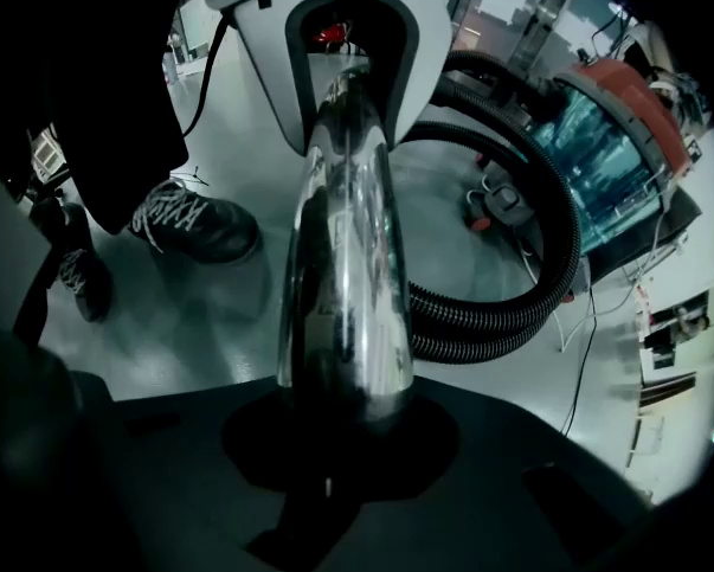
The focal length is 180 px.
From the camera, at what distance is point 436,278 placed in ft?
0.876

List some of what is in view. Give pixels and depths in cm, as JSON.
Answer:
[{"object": "laced shoe", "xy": [192, 226], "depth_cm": 16.9}]

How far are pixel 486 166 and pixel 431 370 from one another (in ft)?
1.802

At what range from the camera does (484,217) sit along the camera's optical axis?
0.920 feet

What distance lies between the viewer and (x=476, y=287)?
0.278 m

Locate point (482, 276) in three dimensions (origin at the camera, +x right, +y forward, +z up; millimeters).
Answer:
(225, 287, 16)

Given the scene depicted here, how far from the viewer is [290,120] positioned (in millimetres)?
71

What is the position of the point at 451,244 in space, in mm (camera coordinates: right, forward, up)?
(169, 295, 72)

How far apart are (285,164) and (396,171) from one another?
22.7 cm

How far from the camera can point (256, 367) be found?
186 millimetres

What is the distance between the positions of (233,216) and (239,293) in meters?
0.105

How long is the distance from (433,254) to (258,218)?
289 mm

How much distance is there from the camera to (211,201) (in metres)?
0.192

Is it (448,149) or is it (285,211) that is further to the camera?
(448,149)

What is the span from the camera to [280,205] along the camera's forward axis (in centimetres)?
26.3

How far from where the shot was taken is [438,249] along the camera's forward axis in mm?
286

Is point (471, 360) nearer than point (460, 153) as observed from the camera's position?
Yes

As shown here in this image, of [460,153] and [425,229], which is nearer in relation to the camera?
[425,229]
